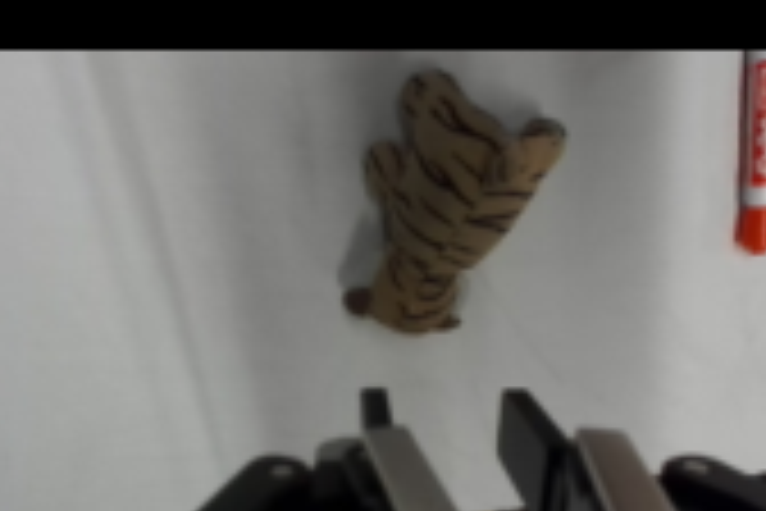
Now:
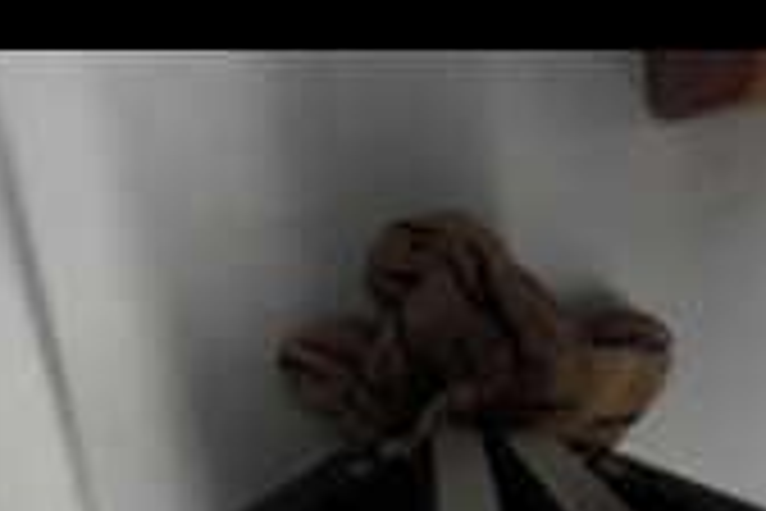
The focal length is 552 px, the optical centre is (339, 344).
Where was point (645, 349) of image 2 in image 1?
[548, 135]
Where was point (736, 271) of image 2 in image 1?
[612, 98]
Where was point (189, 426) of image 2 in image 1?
[312, 192]
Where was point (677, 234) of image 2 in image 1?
[579, 77]
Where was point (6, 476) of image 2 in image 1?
[216, 221]
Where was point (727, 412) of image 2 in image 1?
[604, 181]
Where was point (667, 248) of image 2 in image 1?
[574, 85]
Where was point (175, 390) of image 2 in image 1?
[305, 171]
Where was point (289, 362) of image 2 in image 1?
[368, 150]
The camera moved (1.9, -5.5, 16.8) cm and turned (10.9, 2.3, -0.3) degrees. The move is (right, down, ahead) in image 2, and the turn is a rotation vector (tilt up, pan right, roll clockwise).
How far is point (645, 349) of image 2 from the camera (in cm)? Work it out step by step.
Same point in image 1: (548, 135)
Lens distortion: small
With the camera's turn undone = (548, 135) rotated by (-10.9, -2.3, 0.3) degrees = (514, 251)
Disparity in x = 514 - 645 = -131 px
Pixels from centre = 514 - 339 = 175 px
Depth = (focal length × move right - pixels from centre × move ahead) / disparity = (552 × 1.9 - 175 × 16.8) / (-131) = (1048.8 - 2940) / (-131) = -1891.2 / (-131) = 14.4 cm
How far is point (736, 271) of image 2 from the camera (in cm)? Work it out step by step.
Same point in image 1: (612, 98)
Lens distortion: small
With the camera's turn undone = (612, 98) rotated by (-10.9, -2.3, 0.3) degrees = (570, 220)
Disparity in x = 570 - 736 = -166 px
Pixels from centre = 570 - 339 = 231 px
Depth = (focal length × move right - pixels from centre × move ahead) / disparity = (552 × 1.9 - 231 × 16.8) / (-166) = (1048.8 - 3880.8) / (-166) = -2832 / (-166) = 17.1 cm
